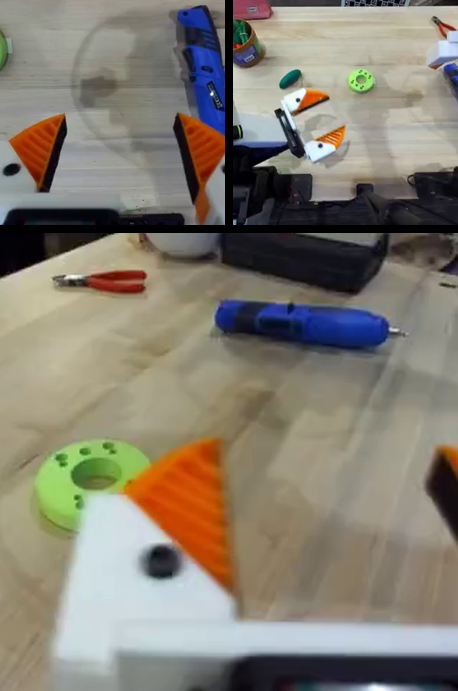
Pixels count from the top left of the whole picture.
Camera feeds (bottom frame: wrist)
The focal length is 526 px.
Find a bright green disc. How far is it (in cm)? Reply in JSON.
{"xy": [93, 478], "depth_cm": 41.7}
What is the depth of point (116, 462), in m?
0.411
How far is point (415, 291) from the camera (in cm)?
80.2
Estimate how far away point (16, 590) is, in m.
0.336
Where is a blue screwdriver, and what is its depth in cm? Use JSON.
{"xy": [301, 322], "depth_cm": 61.5}
